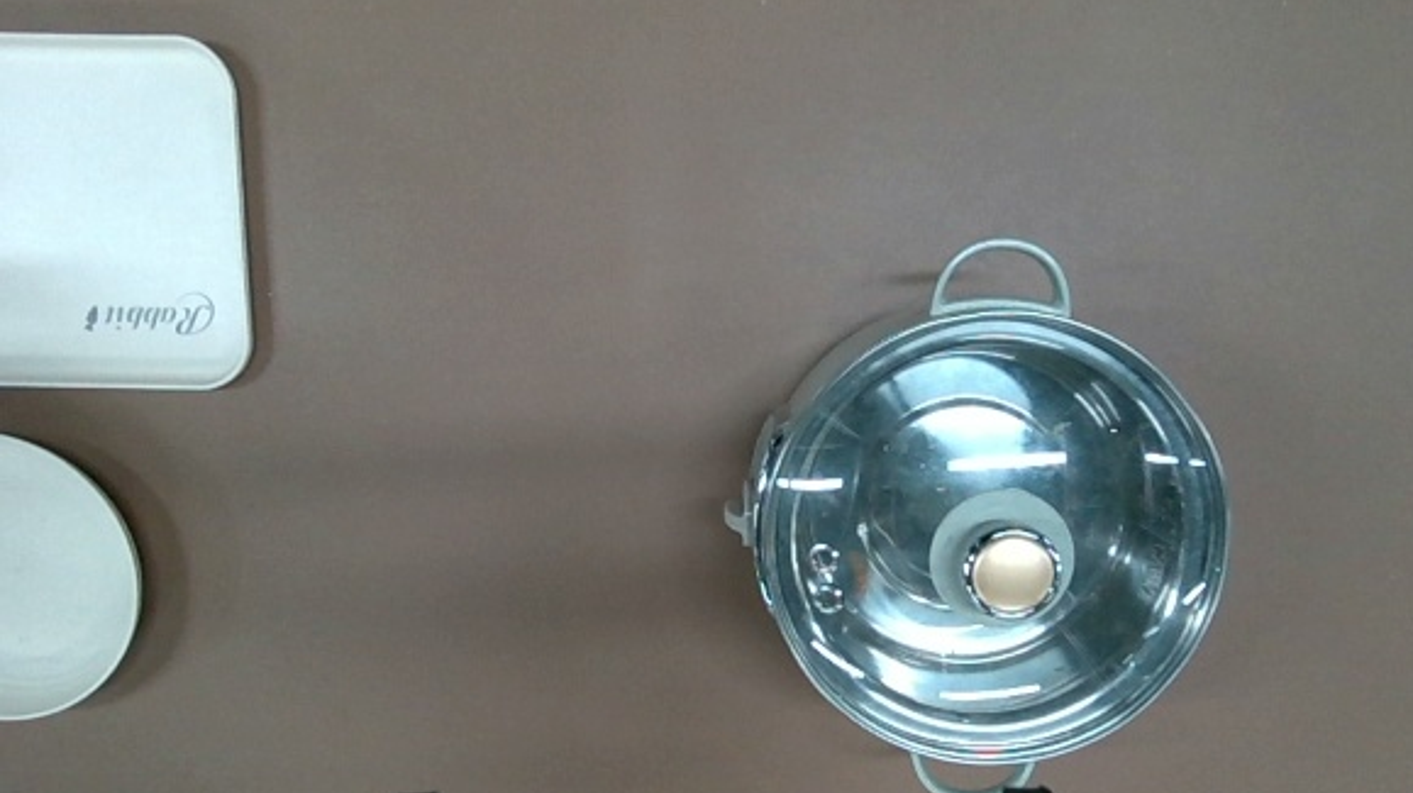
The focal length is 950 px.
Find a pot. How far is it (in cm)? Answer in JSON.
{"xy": [999, 557], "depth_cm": 43.8}
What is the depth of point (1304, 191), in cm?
58.2
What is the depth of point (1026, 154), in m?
0.585
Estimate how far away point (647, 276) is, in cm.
60.4
